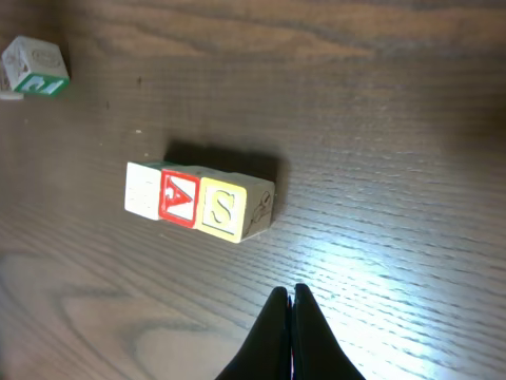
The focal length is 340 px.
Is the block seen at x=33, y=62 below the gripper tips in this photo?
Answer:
no
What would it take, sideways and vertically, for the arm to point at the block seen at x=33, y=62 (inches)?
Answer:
7.4 in left, then 2.0 in up
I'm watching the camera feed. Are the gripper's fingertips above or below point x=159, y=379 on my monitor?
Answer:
above
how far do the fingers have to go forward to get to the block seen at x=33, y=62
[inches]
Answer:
7.6 in
